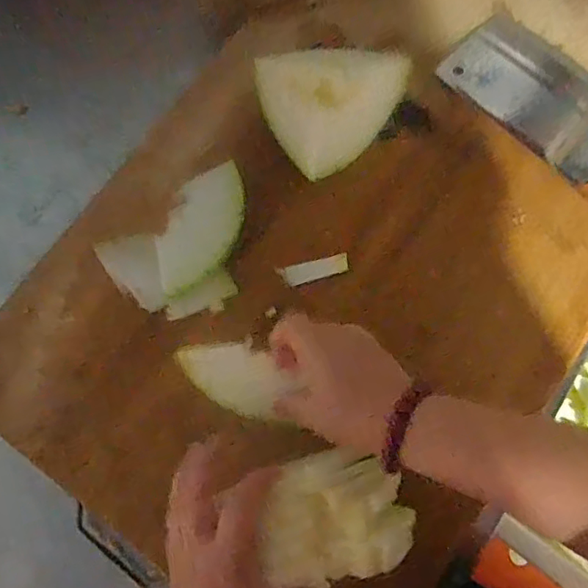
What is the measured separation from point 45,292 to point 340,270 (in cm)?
26.2

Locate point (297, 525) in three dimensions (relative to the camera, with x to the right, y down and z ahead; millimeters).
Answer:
(3, 157, 394)

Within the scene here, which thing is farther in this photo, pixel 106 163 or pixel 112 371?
pixel 106 163

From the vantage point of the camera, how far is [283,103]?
502mm

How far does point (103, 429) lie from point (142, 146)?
25.7cm

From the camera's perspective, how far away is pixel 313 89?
0.483m

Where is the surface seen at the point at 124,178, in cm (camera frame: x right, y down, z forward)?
(-15.6, -10.6, 53.2)

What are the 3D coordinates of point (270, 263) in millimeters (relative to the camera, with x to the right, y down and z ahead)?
(-21, -27, 506)

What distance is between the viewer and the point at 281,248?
50.7 centimetres

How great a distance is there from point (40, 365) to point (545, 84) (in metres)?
0.526

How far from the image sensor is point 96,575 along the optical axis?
480 mm

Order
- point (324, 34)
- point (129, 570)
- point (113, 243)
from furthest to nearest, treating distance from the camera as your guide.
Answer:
point (324, 34) > point (113, 243) > point (129, 570)

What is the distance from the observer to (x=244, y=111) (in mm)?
539

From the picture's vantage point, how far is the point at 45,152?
56.6 centimetres

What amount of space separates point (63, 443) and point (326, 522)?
0.772 ft

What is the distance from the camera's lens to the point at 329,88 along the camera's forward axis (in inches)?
18.72

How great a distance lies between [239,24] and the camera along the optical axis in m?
0.544

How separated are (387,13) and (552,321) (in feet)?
1.111

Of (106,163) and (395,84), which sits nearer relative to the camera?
(395,84)

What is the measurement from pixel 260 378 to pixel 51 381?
0.181 metres

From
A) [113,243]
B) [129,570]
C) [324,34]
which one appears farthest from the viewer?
[324,34]

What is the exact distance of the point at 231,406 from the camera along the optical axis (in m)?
0.472
